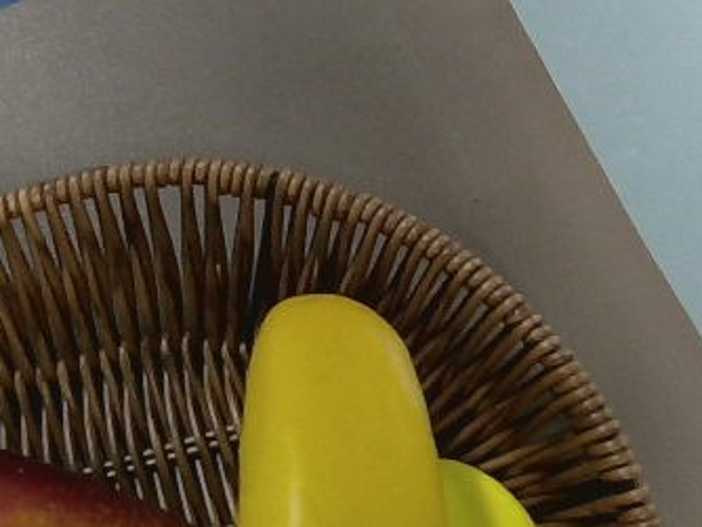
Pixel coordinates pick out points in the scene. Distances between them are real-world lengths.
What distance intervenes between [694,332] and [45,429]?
179 millimetres

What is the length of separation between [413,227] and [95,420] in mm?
100

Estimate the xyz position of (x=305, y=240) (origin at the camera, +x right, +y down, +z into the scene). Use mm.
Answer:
(-11, -6, 245)

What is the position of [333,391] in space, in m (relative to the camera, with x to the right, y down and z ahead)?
(-0.003, 0.024, 0.179)

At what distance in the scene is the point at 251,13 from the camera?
29.5 centimetres

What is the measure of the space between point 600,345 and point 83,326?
14.0cm

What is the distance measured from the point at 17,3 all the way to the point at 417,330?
161 millimetres

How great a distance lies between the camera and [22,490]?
20.8 cm

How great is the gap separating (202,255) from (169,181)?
2.4 centimetres

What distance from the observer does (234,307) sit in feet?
0.844

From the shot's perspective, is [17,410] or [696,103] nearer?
[17,410]

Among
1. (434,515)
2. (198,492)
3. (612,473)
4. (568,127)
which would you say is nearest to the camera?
(434,515)

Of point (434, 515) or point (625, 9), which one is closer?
point (434, 515)

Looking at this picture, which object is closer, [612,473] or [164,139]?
[612,473]

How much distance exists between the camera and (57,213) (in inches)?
9.25

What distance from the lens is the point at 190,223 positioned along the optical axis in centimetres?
24.1

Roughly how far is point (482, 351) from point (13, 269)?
0.119m

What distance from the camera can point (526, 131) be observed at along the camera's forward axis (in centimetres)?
28.5

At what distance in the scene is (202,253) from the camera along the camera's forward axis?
25.0 centimetres

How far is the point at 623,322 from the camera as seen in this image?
270 mm

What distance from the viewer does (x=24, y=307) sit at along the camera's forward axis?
0.249 m

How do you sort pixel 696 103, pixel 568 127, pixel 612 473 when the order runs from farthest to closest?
pixel 696 103 → pixel 568 127 → pixel 612 473

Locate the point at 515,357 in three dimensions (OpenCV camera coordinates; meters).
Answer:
(0.040, 0.023, 0.237)
